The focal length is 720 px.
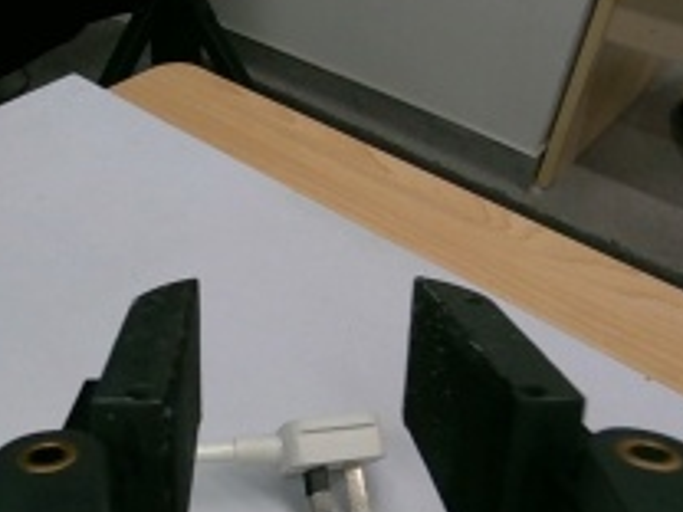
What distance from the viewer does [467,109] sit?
1494 mm

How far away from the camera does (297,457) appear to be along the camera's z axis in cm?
24.5

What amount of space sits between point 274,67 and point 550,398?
5.421ft

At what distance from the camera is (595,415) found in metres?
0.314

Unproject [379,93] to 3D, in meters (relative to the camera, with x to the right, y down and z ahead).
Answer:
(0.074, -0.345, 1.564)

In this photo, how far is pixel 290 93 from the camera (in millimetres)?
1628

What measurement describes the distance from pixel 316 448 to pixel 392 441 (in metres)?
0.054

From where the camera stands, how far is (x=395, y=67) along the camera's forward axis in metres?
1.516

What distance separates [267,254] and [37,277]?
0.116 meters

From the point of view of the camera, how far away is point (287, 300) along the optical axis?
0.345 metres

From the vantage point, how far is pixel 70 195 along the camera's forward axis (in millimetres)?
389

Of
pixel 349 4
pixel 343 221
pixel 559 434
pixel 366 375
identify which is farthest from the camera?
pixel 349 4

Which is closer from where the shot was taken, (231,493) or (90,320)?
(231,493)

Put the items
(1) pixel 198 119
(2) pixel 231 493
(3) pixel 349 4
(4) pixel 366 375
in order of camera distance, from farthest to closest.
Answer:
1. (3) pixel 349 4
2. (1) pixel 198 119
3. (4) pixel 366 375
4. (2) pixel 231 493

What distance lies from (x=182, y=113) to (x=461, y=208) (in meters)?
0.206

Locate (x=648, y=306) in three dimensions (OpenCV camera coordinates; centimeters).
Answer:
(15.9, 2.7, 39.9)

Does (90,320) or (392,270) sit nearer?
(90,320)

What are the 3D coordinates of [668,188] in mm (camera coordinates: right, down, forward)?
(659, -135, 1567)

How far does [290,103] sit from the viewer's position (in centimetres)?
160.1

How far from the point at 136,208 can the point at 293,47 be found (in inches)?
50.84

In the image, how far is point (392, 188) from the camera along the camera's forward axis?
0.460 meters

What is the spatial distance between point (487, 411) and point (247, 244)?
0.985 feet

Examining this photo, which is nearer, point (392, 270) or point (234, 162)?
point (392, 270)
